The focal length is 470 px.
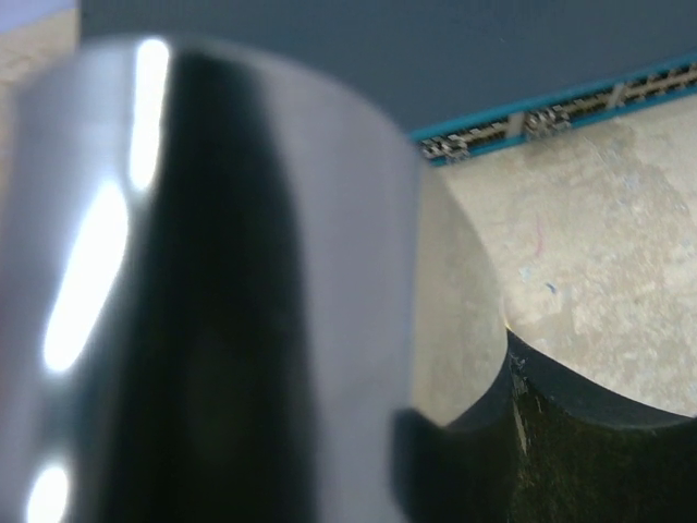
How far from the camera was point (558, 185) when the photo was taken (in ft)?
0.96

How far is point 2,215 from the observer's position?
37.4 cm

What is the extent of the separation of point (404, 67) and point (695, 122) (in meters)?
0.20

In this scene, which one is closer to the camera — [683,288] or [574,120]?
[683,288]

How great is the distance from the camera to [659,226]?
0.27 m

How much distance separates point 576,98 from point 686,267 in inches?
4.76

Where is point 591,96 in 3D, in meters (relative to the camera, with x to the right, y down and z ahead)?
(0.150, -0.102, 0.279)

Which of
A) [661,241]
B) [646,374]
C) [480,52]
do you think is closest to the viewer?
[646,374]

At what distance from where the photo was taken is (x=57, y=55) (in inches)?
17.00

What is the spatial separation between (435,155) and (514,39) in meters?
0.09

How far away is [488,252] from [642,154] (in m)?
0.12

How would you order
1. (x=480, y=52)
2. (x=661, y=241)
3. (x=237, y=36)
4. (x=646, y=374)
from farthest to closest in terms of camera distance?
(x=237, y=36) > (x=480, y=52) > (x=661, y=241) > (x=646, y=374)

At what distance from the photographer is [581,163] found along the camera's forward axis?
11.66 inches

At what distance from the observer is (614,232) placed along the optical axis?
0.901 feet

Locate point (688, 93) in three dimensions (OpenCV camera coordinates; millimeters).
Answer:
(229, -113, 296)

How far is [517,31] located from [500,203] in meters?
0.11

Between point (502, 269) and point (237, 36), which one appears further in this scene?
point (237, 36)

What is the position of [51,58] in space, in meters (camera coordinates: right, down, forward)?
(-0.253, -0.174, 0.431)

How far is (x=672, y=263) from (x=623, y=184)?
0.06m

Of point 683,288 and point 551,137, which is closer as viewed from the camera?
point 683,288

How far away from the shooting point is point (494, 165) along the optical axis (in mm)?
308

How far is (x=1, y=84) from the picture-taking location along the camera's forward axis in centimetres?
43.0

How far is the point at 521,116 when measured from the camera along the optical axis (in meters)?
0.29
